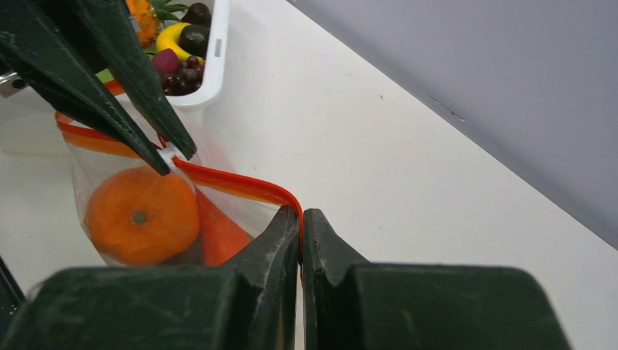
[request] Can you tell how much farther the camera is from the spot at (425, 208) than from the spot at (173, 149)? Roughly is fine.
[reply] Around 0.36 m.
